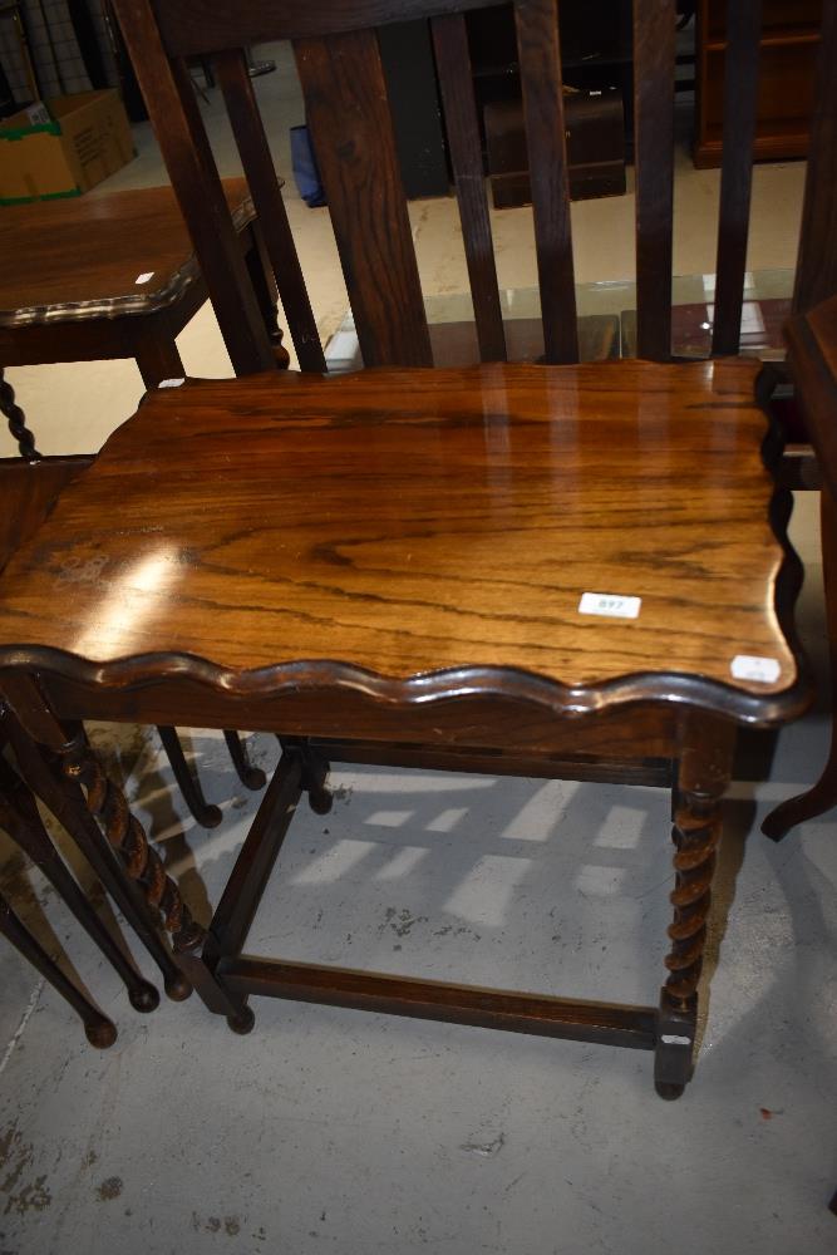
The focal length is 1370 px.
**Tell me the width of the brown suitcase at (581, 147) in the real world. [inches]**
16.2 in

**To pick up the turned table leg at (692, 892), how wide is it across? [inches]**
1.7 in

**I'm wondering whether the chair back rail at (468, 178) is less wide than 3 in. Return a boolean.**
true

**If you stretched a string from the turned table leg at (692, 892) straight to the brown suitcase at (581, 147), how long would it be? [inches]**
120.7 in

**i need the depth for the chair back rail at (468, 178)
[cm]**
177.8 cm

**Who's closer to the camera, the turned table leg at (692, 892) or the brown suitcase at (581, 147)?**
the turned table leg

